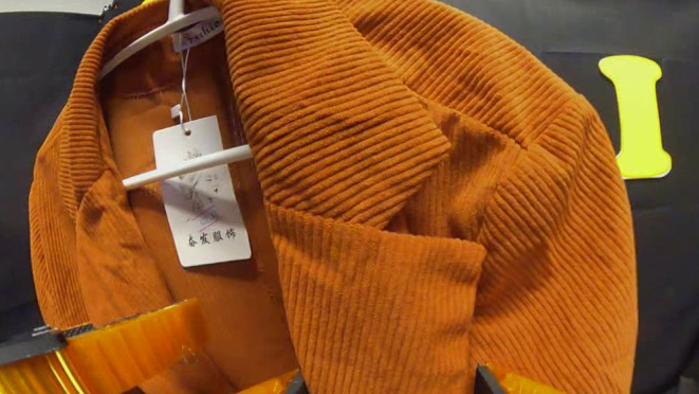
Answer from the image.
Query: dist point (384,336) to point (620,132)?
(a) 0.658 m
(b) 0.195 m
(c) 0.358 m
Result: (a) 0.658 m
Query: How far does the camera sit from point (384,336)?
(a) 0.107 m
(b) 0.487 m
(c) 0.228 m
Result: (a) 0.107 m
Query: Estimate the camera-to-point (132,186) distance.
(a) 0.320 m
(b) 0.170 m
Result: (b) 0.170 m
